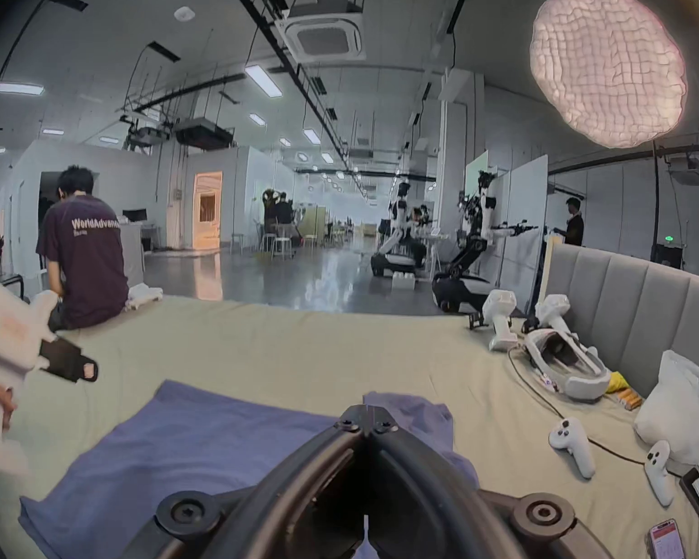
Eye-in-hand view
**Question:** Determine whether the point at <318, 331> is positioned farther from the camera than the point at <178, 247>. Return a boolean.
**Answer:** false

**Question:** Please tell me whether the point at <365, 79> or the point at <290, 127> is farther from the camera.
**Answer:** the point at <290, 127>

**Question:** Give me the depth of the point at <507, 108>.
**Answer:** 16.1 feet

**Question:** Could you tell me how far apart the point at <507, 108> and the point at <533, 164> really are?
**Answer:** 15.4 feet

**Question:** I'd like the distance from the camera to the point at <533, 164>.
**Answer:** 7.1 feet

**Question:** Report the depth value at the point at <383, 490>.
**Answer:** 0.2 feet

